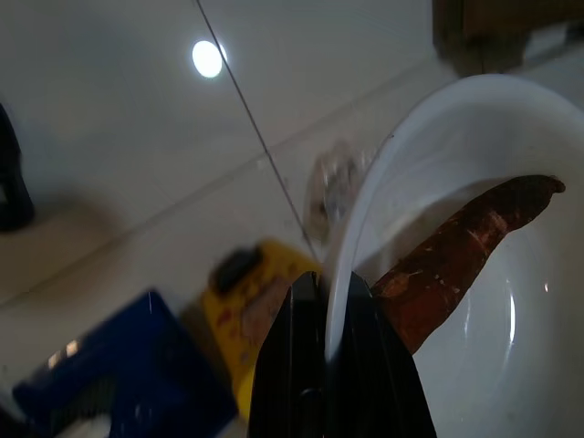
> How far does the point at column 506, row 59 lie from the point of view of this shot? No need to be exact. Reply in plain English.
The point at column 506, row 59 sits 36 inches from the camera.
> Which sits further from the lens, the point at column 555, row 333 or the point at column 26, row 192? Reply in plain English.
Comparing the point at column 555, row 333 and the point at column 26, row 192, the more distant object is the point at column 26, row 192.
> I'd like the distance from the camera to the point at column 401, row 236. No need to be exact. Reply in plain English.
From the viewpoint of this photo, the point at column 401, row 236 is 5 inches away.
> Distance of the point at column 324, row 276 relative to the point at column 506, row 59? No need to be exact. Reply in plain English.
A string stretched from the point at column 506, row 59 to the point at column 324, row 276 would measure 41 inches.
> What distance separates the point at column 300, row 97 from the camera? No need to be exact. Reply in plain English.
Measured from the camera, the point at column 300, row 97 is 27 inches away.
